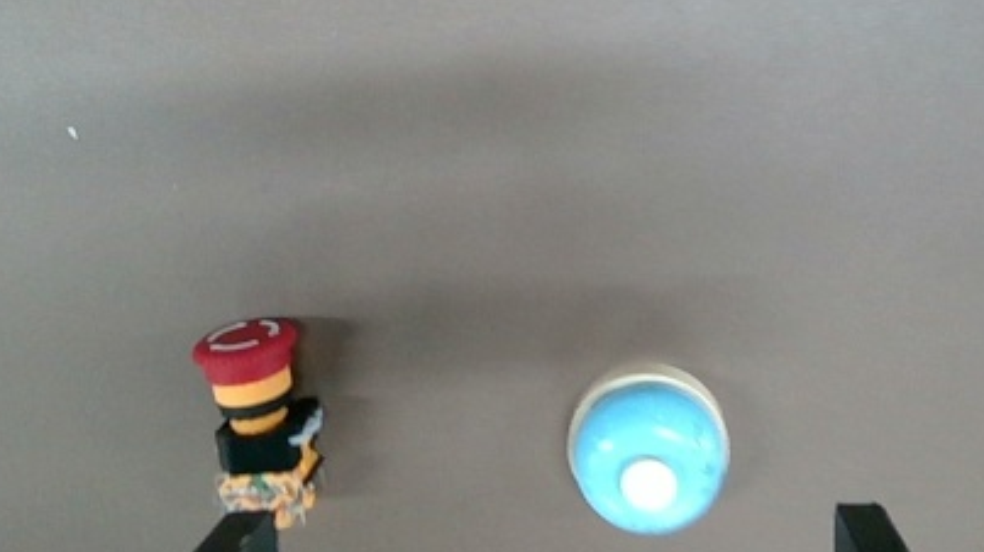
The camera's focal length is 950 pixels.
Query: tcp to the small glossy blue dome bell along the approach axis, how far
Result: 0.187 m
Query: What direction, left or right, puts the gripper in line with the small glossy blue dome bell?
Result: right
